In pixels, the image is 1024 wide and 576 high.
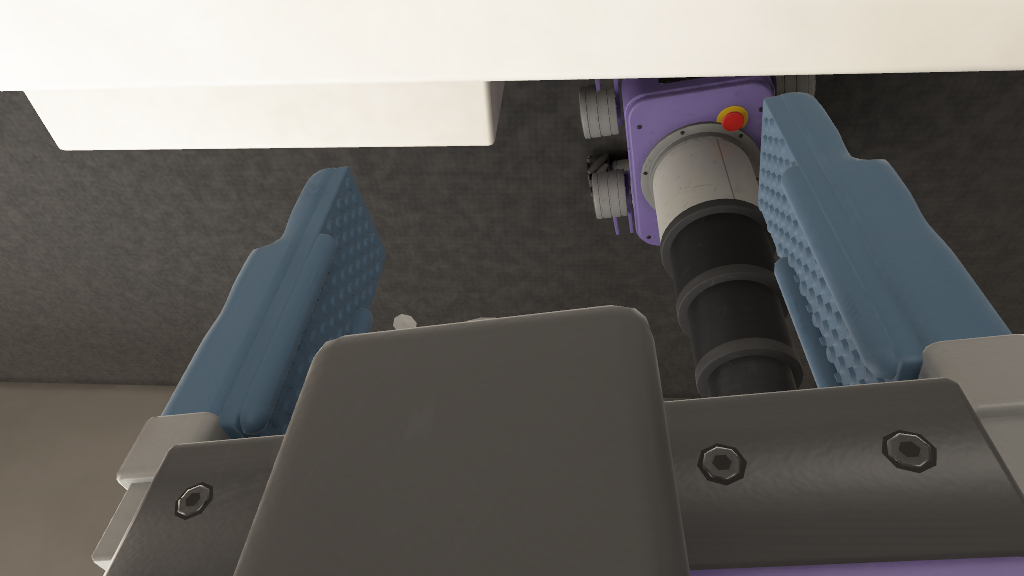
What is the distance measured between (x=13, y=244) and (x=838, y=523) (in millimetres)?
2360

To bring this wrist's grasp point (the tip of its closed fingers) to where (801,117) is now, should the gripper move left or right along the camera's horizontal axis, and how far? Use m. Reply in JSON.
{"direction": "right", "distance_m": 0.047}

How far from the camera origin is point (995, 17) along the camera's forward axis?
56.1 cm

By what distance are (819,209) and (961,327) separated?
31mm

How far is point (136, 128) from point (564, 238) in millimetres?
1031

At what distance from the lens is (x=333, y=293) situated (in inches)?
5.46

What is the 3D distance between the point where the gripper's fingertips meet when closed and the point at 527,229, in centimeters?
156.1

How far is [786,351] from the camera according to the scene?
0.738 meters

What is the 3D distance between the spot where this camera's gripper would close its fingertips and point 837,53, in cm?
55.6

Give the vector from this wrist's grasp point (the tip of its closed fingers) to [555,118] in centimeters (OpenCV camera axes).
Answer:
(8.9, -36.2, 132.3)

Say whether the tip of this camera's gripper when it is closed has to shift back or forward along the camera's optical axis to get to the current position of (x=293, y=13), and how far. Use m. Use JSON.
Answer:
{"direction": "forward", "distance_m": 0.447}

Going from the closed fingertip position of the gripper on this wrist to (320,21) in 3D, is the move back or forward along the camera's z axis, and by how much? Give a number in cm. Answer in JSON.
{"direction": "forward", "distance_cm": 45.1}

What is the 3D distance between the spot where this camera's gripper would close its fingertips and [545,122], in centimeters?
138.0

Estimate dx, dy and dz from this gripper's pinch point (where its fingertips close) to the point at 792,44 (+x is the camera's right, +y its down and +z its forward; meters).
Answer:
(0.246, -0.197, 0.434)

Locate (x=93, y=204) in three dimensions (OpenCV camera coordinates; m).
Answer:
(-1.138, -0.227, 1.759)

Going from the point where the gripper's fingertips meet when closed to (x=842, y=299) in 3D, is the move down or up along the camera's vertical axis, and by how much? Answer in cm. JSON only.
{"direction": "down", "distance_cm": 2.7}

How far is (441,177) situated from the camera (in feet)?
5.298

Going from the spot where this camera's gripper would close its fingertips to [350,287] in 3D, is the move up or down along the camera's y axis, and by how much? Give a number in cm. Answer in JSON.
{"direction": "down", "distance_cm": 2.5}

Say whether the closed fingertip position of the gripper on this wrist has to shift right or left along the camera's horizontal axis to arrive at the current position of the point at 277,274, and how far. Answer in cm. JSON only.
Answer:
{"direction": "left", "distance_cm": 5.6}

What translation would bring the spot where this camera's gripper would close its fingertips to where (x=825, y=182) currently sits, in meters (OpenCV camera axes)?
(0.044, 0.007, -0.043)
